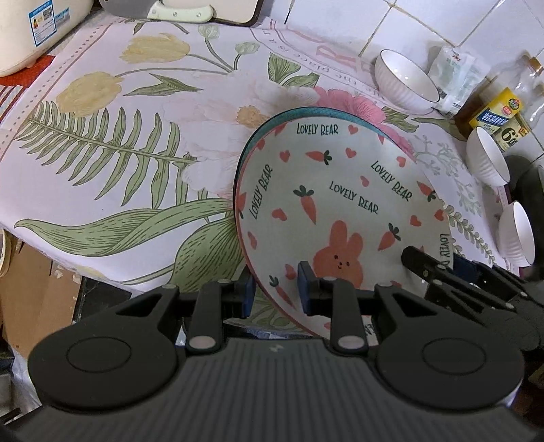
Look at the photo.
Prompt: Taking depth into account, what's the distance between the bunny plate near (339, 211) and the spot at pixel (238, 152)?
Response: around 11.0 cm

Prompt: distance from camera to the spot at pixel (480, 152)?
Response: around 31.6 cm

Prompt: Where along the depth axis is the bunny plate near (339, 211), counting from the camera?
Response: around 20.8 cm

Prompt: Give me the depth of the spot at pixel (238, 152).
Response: around 24.0 cm

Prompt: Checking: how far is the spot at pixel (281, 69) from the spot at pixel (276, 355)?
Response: around 33.9 cm

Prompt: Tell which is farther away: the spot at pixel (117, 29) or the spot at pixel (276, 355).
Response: the spot at pixel (117, 29)

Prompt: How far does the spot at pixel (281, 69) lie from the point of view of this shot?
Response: around 30.9 cm

